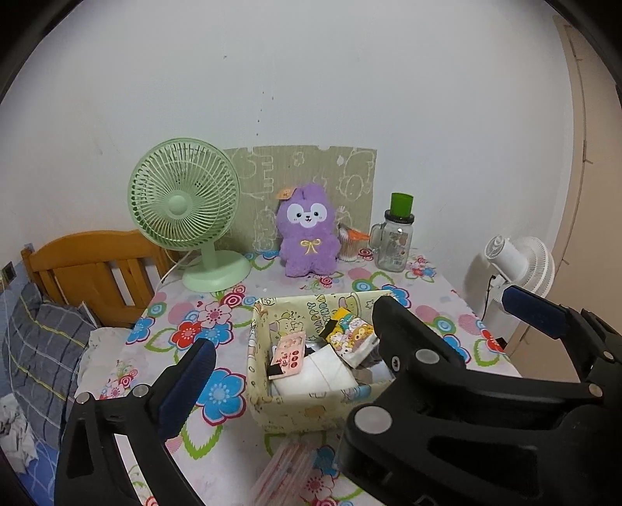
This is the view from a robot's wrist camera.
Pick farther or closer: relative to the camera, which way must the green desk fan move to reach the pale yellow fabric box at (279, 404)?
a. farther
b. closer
b. closer
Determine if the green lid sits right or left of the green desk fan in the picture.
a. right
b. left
a. right
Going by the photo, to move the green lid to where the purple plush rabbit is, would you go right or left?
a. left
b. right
a. left
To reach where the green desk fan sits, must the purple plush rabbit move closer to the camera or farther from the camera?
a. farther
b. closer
b. closer
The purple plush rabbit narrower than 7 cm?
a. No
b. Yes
a. No
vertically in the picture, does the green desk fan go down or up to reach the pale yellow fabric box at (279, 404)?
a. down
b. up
a. down
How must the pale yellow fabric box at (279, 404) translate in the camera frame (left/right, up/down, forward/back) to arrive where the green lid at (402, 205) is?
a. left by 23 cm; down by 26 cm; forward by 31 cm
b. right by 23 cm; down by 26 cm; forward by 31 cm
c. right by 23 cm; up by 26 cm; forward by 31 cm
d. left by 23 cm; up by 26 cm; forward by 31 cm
c. right by 23 cm; up by 26 cm; forward by 31 cm
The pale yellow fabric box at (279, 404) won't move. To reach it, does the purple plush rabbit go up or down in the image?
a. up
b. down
b. down
